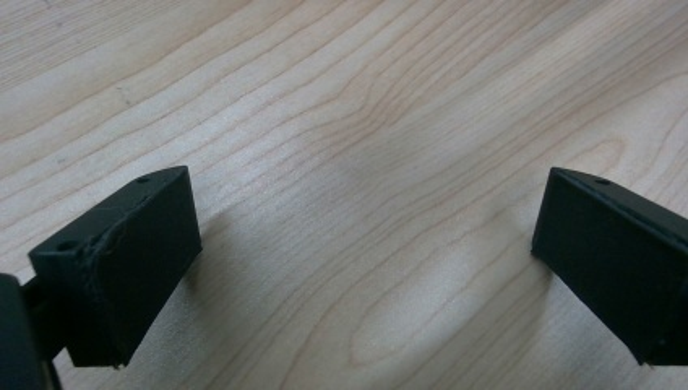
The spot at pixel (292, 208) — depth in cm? 11 cm
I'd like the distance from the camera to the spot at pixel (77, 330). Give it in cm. 6 cm
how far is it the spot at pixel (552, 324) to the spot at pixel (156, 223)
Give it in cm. 10 cm
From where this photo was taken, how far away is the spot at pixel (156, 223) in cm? 7 cm
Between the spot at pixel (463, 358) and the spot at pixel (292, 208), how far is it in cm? 6 cm
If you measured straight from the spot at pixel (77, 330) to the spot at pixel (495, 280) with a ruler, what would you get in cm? 10 cm
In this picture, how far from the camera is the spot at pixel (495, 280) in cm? 10 cm
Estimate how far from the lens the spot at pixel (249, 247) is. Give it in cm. 10 cm
